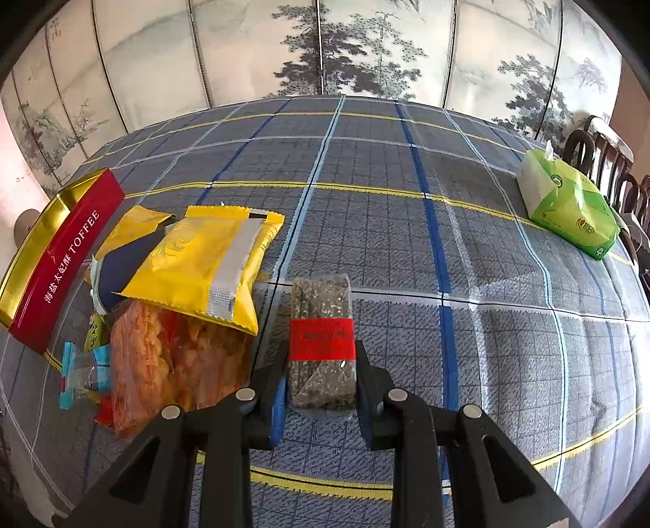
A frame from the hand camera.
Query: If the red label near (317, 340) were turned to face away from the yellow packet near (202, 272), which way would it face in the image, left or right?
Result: right
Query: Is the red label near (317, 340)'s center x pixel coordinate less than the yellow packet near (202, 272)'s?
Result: no
